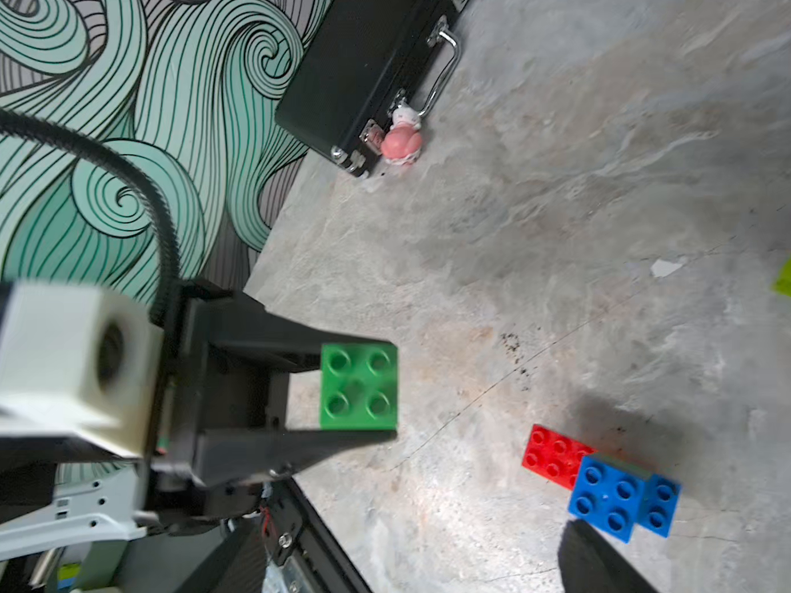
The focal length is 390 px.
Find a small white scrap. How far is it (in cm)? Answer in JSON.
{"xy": [661, 268], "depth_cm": 32.3}
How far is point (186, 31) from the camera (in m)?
0.528
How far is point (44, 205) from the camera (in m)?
0.509
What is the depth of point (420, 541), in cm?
38.3
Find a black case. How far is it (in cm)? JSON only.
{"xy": [367, 56], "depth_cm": 50.6}
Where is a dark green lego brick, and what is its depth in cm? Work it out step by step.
Position in the image: (356, 365)
Endpoints: (321, 386), (396, 386)
Size in the image = 396 - 321 = 75 px
Actual size ≈ 3.1 cm
Distance = focal length · actual size / size in the image = 390 · 3.1 / 75 = 16.1 cm
